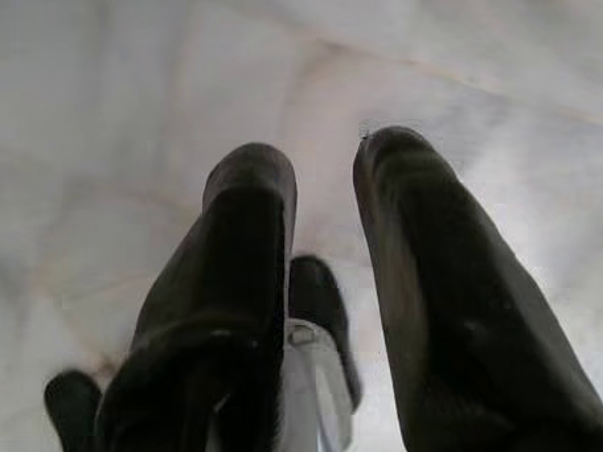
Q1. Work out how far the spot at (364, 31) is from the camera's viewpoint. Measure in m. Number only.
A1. 0.600

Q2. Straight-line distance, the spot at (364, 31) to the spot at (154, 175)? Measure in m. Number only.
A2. 0.301

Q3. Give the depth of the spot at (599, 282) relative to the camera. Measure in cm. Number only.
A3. 59.4

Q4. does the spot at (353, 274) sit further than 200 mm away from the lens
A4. Yes.

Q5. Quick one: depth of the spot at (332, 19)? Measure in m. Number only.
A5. 0.602

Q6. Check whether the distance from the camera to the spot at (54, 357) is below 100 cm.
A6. Yes.

